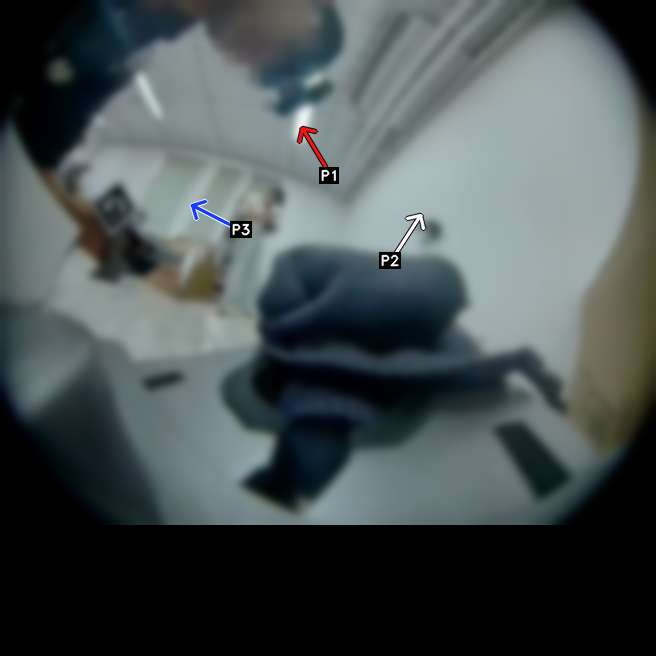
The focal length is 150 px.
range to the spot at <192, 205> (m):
2.37
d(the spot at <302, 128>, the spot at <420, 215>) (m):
1.97
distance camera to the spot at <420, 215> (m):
1.11
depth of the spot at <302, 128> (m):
1.78
